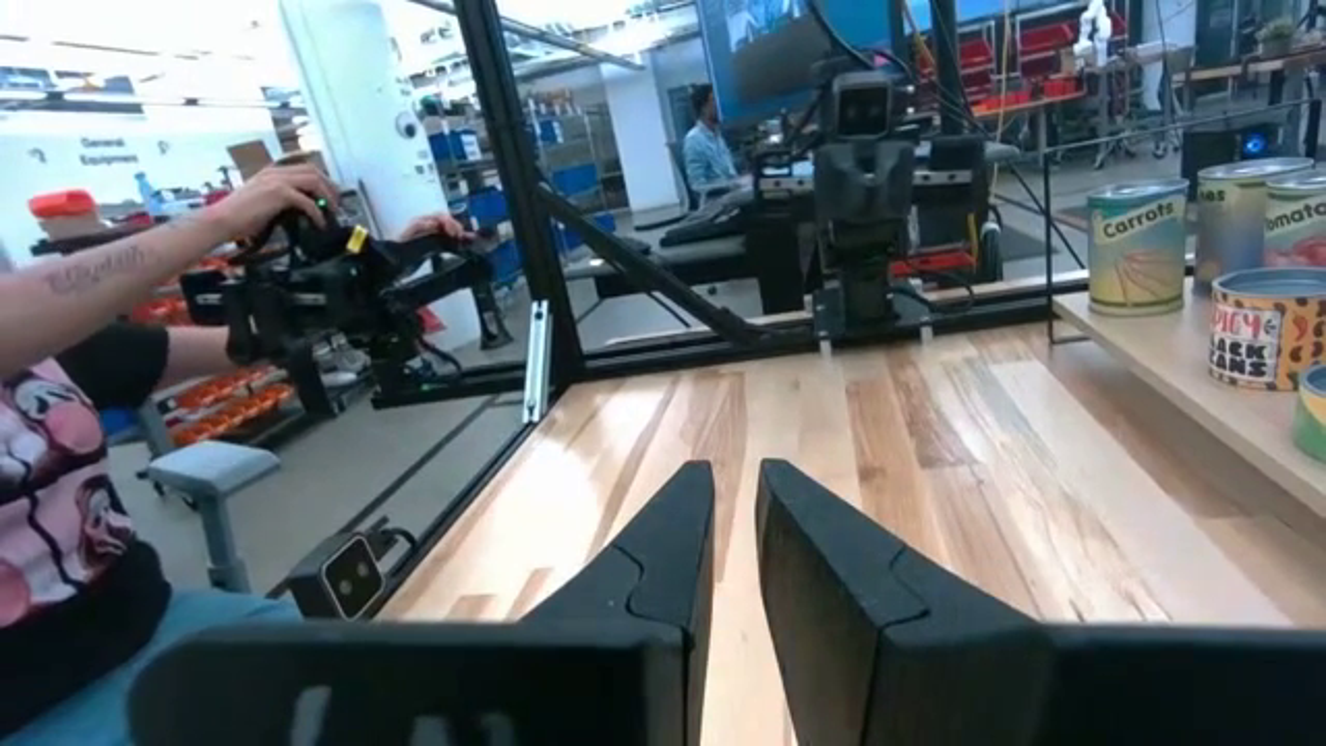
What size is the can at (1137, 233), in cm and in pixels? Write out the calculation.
Actual size ≈ 10.2 cm
Endpoints: (1137, 183), (1137, 313)
Apparent size = 313 - 183 = 130 px
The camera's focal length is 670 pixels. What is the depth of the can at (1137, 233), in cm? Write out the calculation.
Depth = focal length · actual size / apparent size = 670 · 10.2 / 130 = 52.6 cm
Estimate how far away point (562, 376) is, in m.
0.802
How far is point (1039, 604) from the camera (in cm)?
32.5
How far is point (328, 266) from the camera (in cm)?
76.1
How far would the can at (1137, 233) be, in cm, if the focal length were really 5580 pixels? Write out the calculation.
Depth = focal length · actual size / apparent size = 5580 · 10.2 / 130 = 437.8 cm
